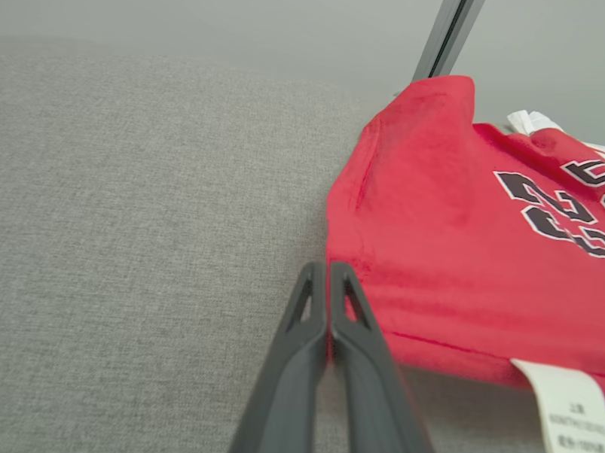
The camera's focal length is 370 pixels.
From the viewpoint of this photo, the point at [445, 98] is 28.0 cm away.
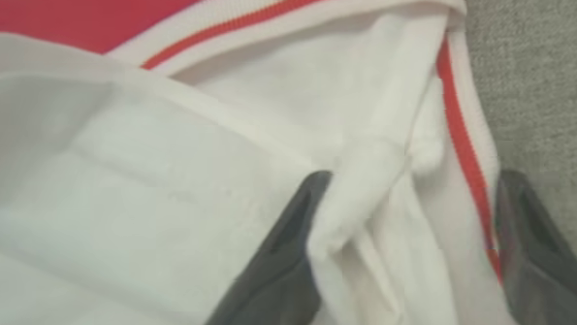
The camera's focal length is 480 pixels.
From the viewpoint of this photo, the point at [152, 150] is 11.6 cm away.
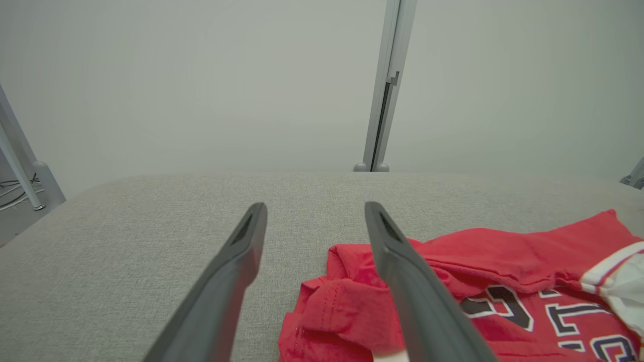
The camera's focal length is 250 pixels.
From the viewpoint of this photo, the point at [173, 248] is 25.1 cm away.
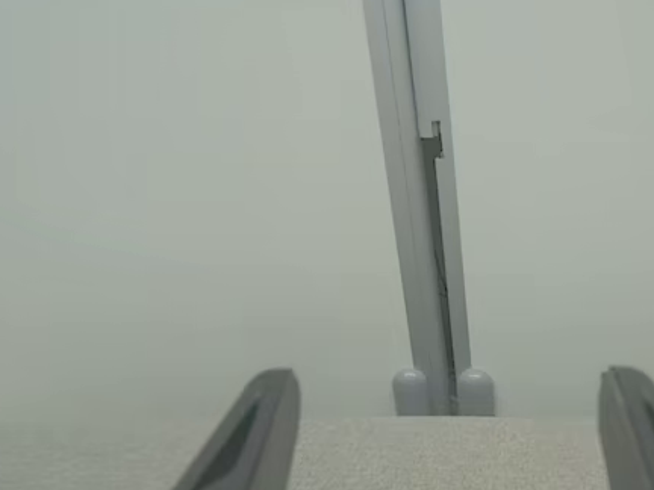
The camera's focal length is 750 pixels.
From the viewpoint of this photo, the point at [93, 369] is 95.4 cm away.
